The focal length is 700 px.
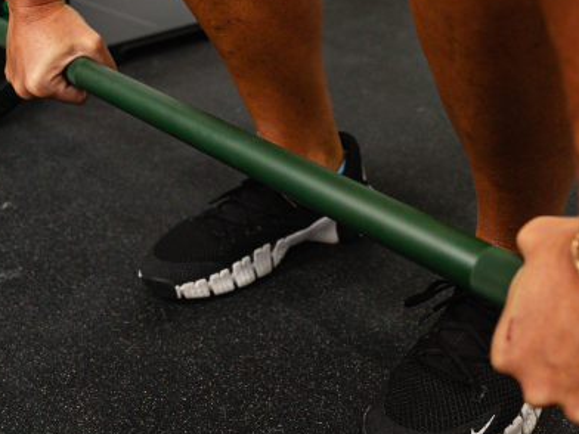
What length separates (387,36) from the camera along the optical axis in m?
1.83

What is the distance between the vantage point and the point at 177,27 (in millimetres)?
1785

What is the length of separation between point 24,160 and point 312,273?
64cm

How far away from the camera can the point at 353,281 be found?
93 centimetres

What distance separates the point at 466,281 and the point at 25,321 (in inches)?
25.6

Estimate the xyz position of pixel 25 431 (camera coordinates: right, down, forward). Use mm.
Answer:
(-268, 218, 744)

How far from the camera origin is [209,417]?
2.44ft

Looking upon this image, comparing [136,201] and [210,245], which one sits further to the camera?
[136,201]

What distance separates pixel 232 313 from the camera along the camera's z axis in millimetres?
892

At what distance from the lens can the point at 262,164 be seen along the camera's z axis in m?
0.56

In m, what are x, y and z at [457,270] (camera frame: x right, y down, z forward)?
(0.10, 0.03, 0.43)

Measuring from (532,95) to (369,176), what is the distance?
0.65 m

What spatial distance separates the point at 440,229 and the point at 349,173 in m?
0.52

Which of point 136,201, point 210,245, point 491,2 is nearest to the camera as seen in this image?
point 491,2

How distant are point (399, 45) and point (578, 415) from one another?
1.52m

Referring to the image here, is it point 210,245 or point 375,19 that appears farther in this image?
point 375,19

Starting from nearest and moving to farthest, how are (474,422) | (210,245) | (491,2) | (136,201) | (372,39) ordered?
(491,2)
(474,422)
(210,245)
(136,201)
(372,39)

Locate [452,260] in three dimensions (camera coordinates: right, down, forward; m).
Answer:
(0.10, 0.03, 0.43)

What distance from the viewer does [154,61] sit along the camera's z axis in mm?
1754

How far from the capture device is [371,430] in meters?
0.67

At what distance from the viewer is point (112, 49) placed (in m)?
1.67

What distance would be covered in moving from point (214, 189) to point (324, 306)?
1.19ft

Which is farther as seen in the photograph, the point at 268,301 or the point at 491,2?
the point at 268,301
